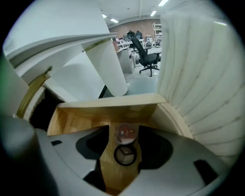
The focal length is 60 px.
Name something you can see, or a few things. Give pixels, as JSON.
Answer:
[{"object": "drawer", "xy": [73, 120]}]

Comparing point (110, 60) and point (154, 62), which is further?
point (154, 62)

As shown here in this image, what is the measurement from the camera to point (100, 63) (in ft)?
1.571

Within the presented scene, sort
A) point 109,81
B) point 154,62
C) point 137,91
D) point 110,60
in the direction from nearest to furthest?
point 110,60
point 109,81
point 137,91
point 154,62

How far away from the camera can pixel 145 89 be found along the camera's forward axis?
0.875 meters

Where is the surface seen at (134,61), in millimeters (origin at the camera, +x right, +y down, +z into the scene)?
(368, -1257, 1787)

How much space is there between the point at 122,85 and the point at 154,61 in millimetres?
1020

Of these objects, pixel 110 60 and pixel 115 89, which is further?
pixel 115 89

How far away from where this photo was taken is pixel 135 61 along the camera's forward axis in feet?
6.051

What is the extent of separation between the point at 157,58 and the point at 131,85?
2.878 feet

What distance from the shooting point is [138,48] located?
3.215ft

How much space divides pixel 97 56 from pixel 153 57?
1.356 meters

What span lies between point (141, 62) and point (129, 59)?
355mm

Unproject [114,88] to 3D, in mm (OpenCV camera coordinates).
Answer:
(-117, -126, 750)

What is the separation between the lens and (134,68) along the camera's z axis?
1.896 m

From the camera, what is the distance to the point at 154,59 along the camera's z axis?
106.9 cm

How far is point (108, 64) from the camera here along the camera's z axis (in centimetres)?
50.5

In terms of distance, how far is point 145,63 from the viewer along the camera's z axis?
1211 mm
